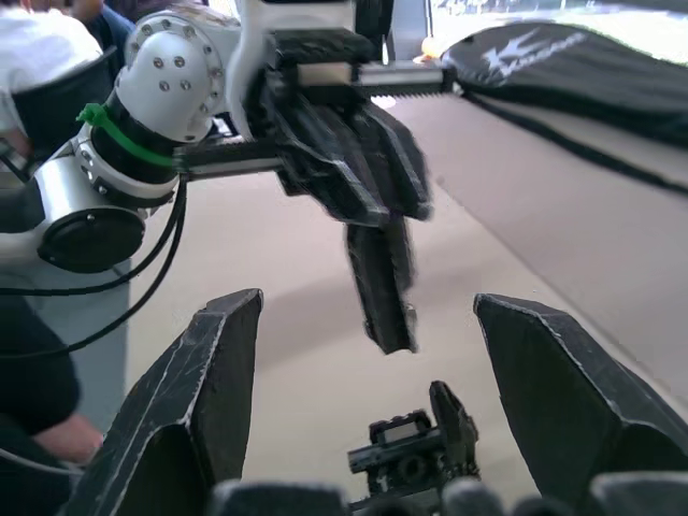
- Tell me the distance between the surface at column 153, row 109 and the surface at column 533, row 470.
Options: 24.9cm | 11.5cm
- 24.9cm
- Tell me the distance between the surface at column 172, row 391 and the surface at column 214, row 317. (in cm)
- 1.7cm
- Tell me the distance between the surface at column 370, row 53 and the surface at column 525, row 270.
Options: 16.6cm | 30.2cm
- 30.2cm
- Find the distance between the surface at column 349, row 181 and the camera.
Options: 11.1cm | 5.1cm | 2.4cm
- 11.1cm
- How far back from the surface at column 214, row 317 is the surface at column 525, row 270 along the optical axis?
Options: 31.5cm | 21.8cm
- 31.5cm
